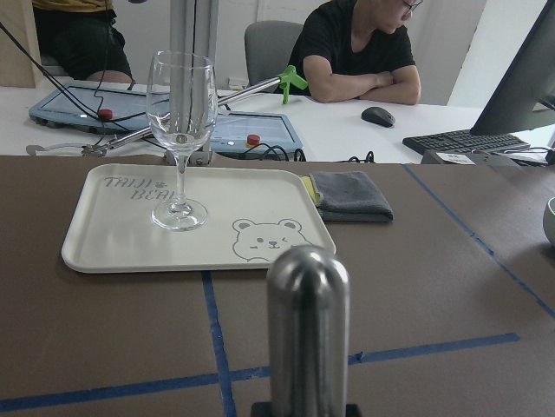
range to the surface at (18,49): 104 cm
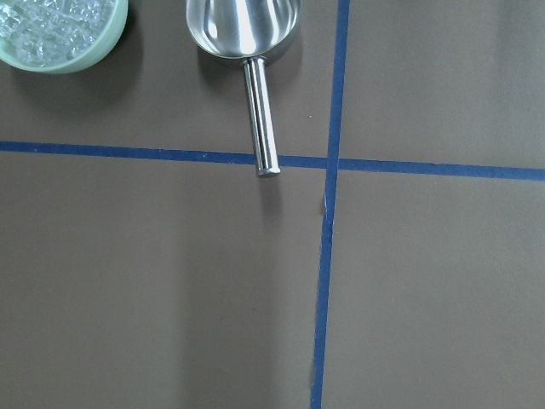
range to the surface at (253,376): 36 cm
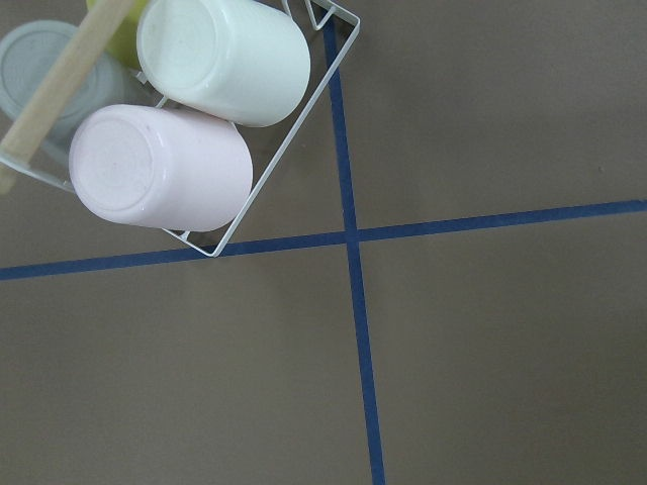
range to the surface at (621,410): 36 cm
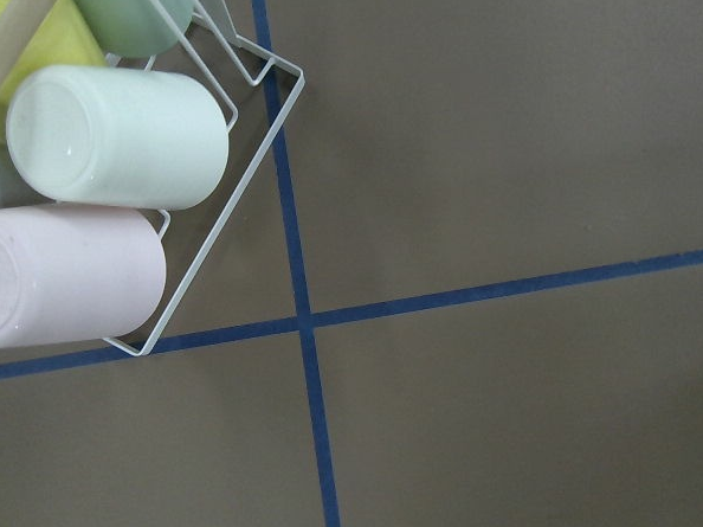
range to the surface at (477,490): 36 cm
